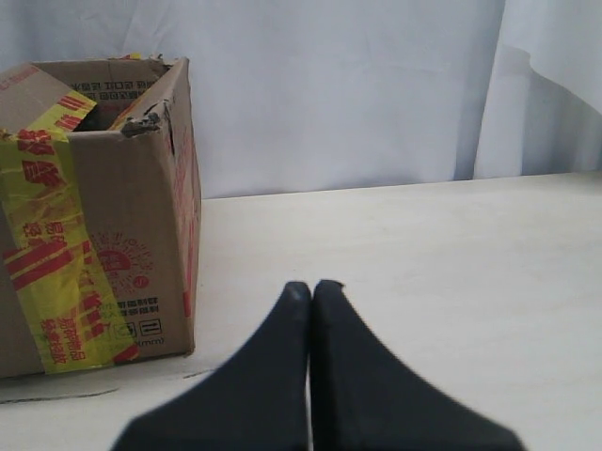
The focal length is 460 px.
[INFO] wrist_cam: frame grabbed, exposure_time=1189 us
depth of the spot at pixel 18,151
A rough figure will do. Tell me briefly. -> Estimated at 272 mm.
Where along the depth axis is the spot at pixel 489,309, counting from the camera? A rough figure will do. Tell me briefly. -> About 411 mm.
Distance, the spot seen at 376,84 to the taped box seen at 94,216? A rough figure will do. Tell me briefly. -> Around 441 mm.
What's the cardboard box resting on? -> a pale, flat tabletop
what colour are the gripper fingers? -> black
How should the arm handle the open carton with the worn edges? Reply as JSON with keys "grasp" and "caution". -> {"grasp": "pinch one upright side wall near the top", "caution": "use light force, the cardboard edges are worn and may crush"}
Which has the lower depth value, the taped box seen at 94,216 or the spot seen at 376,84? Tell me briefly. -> The taped box, by the look of it.
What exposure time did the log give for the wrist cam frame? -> The log gives an exposure time of 1189 us.
